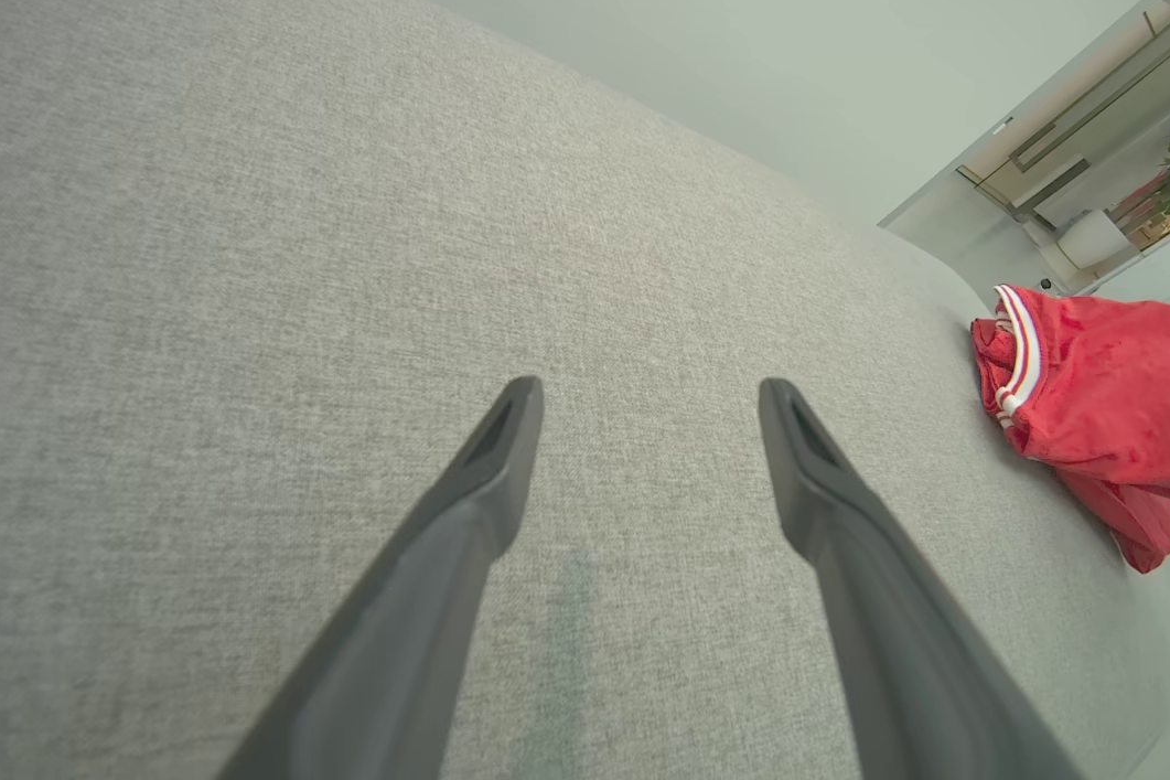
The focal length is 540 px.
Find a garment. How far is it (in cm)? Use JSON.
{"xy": [1151, 405], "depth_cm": 35.7}
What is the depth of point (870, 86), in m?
0.70
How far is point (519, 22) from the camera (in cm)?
55.1
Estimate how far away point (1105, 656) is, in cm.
33.4
